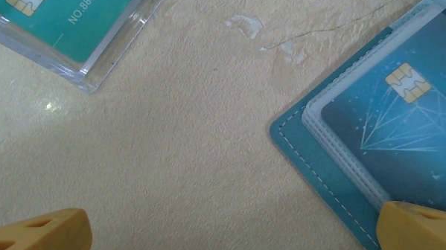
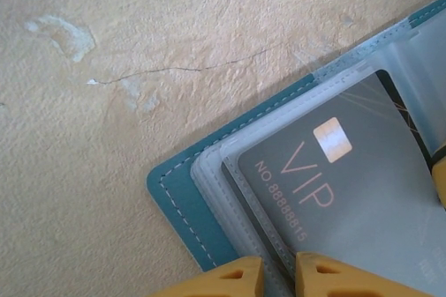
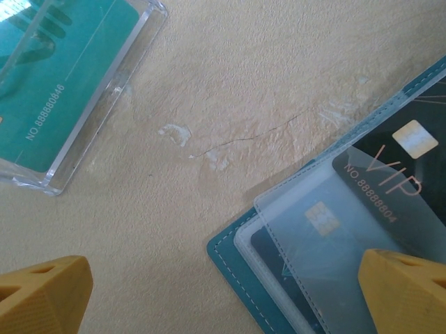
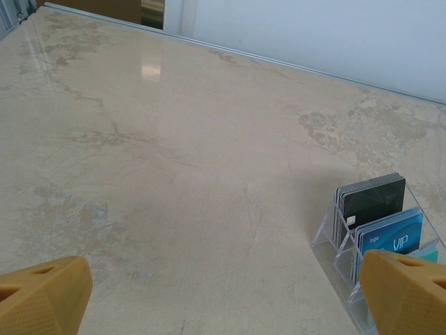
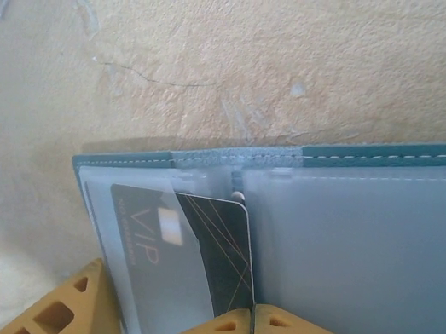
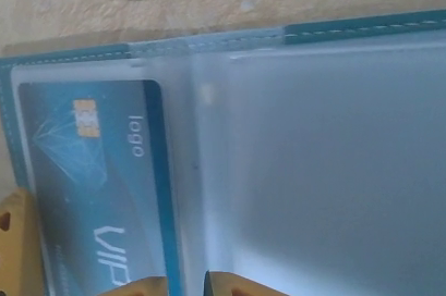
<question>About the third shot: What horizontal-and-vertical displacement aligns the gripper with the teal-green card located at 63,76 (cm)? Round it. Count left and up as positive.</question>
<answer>(7, 6)</answer>
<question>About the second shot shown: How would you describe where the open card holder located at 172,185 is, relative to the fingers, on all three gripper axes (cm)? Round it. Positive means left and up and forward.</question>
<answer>(3, 2, 1)</answer>
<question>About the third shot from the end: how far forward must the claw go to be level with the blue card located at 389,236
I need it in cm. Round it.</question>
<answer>13</answer>
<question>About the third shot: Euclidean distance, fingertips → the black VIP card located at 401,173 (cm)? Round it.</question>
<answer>7</answer>
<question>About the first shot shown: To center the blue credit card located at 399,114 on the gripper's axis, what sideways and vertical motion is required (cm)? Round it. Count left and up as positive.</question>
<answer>(-5, 3)</answer>
